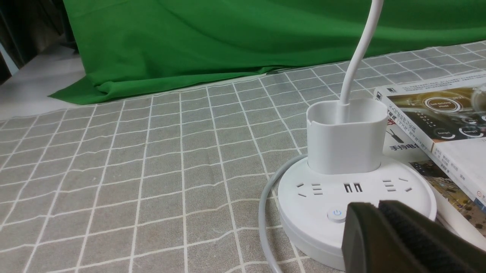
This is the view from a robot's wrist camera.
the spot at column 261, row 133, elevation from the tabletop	0.0 cm
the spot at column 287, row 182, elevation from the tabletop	2.6 cm
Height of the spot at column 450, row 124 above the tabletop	3.4 cm
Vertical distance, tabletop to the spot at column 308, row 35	5.5 cm
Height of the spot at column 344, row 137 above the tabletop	6.8 cm
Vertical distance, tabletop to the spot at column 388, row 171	2.6 cm
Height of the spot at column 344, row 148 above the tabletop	5.6 cm
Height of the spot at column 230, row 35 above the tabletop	7.2 cm
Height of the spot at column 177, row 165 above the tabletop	0.0 cm
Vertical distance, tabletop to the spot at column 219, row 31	8.1 cm
